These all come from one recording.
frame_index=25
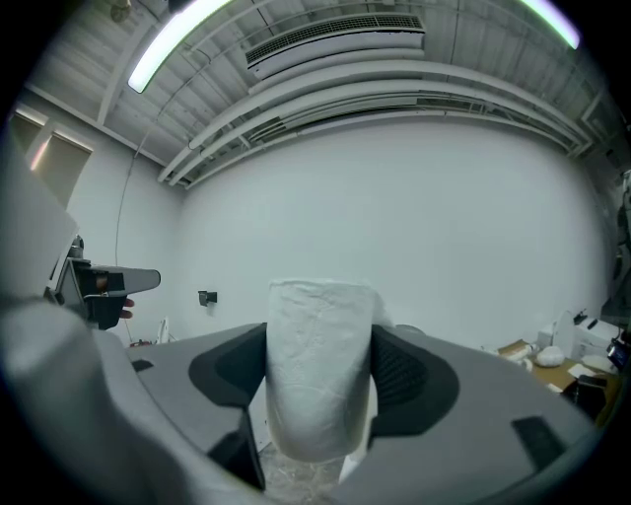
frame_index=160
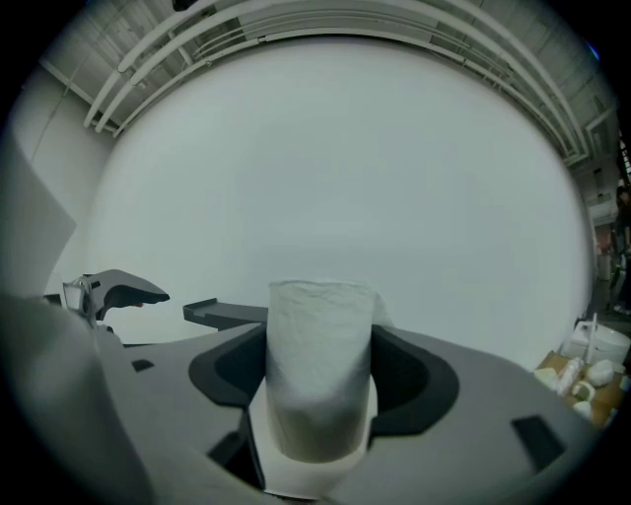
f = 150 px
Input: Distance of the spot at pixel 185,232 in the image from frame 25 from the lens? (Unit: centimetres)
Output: approximately 156.9 centimetres
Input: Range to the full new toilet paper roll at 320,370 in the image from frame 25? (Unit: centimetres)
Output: approximately 6.7 centimetres
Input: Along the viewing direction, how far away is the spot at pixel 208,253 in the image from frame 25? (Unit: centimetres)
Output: approximately 132.7 centimetres
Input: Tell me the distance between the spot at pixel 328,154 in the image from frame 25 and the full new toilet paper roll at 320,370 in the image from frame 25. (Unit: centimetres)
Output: approximately 134.3 centimetres
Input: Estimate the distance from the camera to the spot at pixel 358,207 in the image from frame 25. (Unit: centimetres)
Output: approximately 93.9 centimetres
